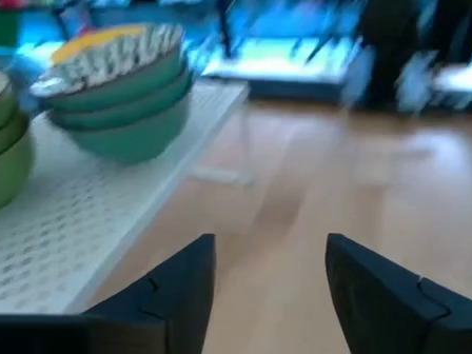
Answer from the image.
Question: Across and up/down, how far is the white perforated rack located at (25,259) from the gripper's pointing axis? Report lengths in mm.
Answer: It's 148 millimetres left and 62 millimetres down in the gripper's frame.

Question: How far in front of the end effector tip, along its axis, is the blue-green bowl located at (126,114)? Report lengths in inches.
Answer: Something like 5.5 inches.

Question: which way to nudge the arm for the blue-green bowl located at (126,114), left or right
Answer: I'd say left.

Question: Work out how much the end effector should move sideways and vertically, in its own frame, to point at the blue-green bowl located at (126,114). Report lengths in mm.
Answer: Aligning the claw with the blue-green bowl located at (126,114) in the end effector's frame takes 83 millimetres left and 27 millimetres up.

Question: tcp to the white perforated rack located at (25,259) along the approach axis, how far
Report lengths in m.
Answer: 0.098 metres along the approach axis.

